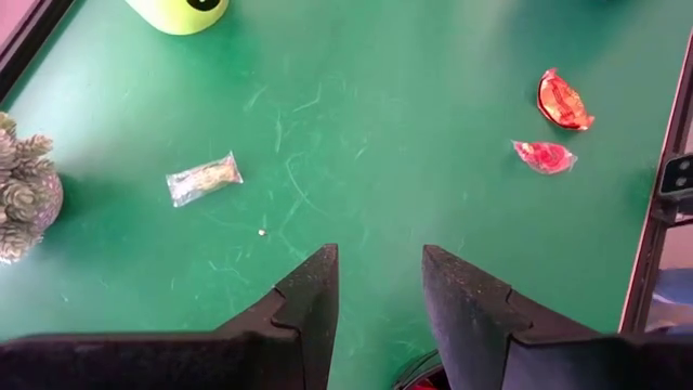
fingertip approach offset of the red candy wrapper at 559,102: 30.1 centimetres
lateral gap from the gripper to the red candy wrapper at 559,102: right 21.9 centimetres
